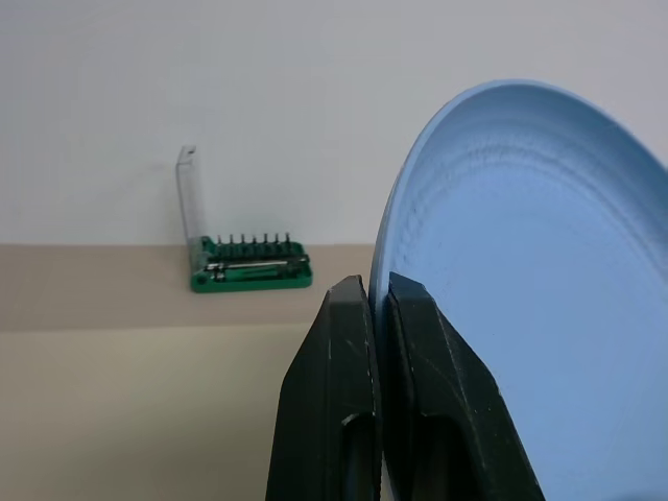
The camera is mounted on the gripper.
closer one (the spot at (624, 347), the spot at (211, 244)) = The spot at (624, 347).
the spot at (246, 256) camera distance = 57 cm.
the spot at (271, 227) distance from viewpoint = 64 cm.
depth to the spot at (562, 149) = 17 cm.
